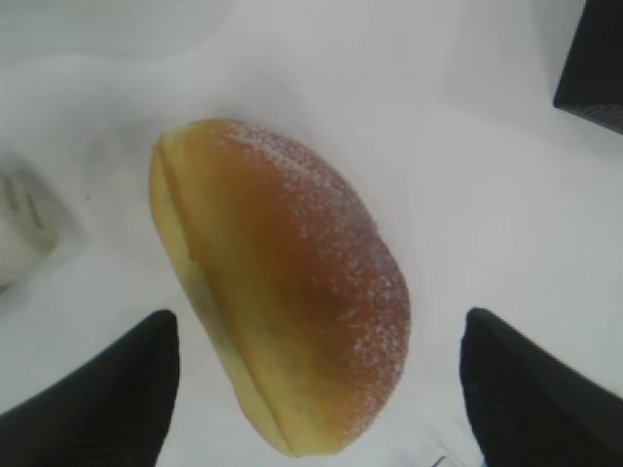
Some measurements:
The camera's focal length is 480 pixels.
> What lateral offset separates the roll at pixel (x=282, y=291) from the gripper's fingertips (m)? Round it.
Measured sideways from the fingers, the position of the roll at pixel (x=282, y=291) is 0.01m left.
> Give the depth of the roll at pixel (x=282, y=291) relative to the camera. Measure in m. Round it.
The distance between the lens and the roll at pixel (x=282, y=291) is 0.12m.
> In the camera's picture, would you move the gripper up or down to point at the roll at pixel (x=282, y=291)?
To point straight at the roll at pixel (x=282, y=291), the robot's hand shifts in its camera picture up.
